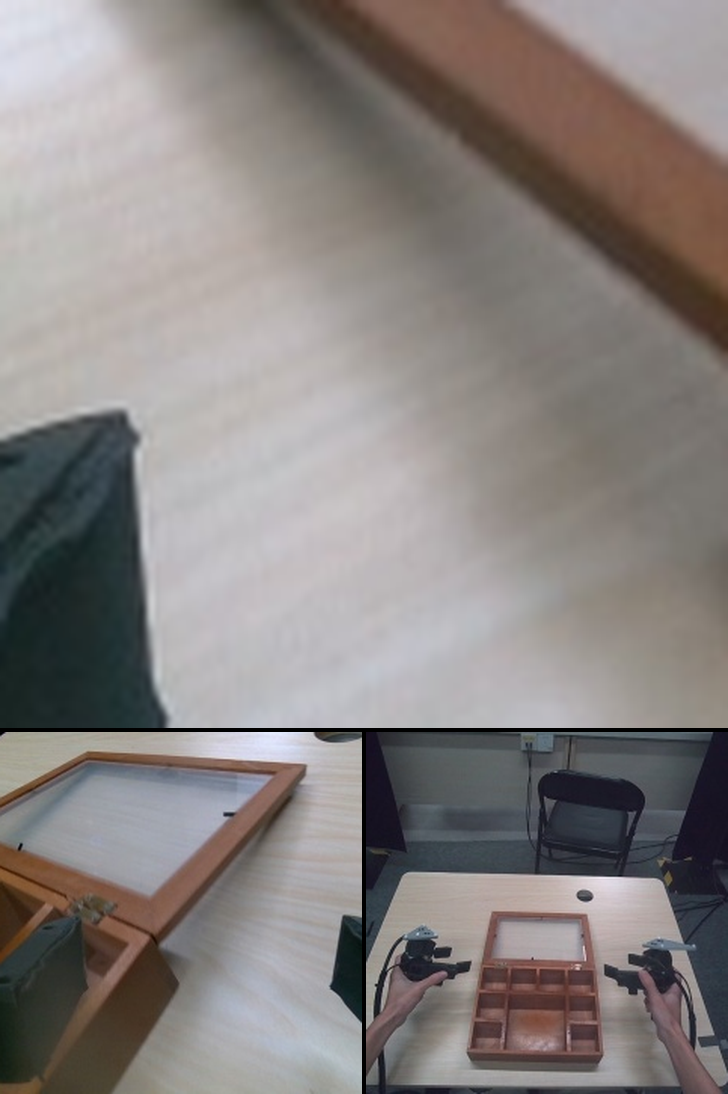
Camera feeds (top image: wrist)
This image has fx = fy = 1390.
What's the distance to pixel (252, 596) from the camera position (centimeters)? 17 cm
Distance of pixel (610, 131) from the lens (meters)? 0.17 m
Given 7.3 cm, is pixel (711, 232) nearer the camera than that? no
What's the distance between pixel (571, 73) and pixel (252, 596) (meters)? 0.08 m
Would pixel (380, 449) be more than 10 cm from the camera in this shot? yes
